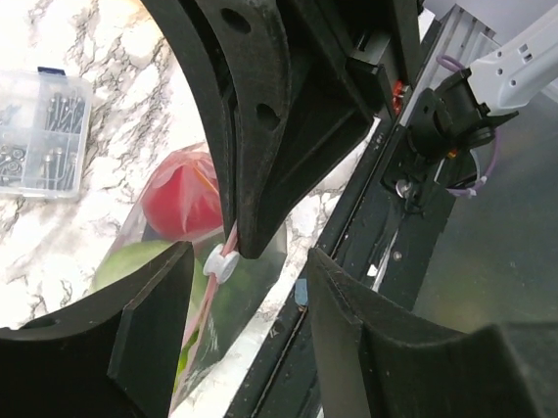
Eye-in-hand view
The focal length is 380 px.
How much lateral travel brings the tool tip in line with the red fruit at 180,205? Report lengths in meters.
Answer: 0.050 meters to the left
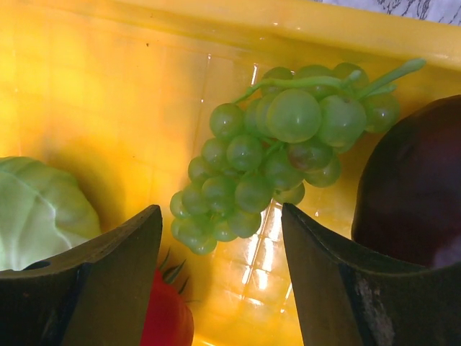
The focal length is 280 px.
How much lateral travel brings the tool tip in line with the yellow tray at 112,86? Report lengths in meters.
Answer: 0.070 meters to the left
